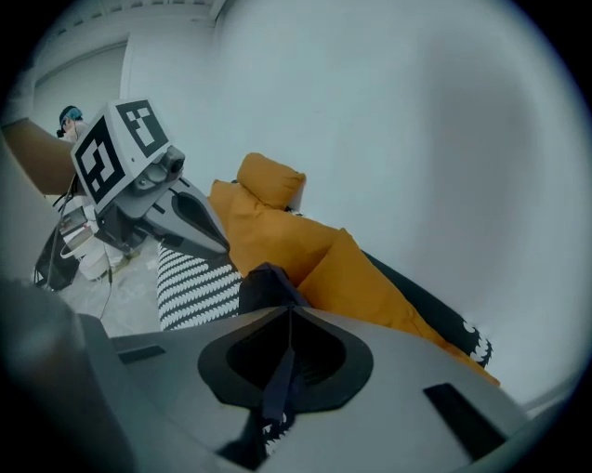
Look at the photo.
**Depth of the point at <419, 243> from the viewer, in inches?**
10.1 in

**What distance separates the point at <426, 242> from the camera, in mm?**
243 mm

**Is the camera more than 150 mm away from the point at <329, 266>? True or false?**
true

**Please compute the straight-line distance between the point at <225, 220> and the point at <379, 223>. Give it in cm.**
71.5 cm

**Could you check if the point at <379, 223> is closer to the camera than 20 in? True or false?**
true

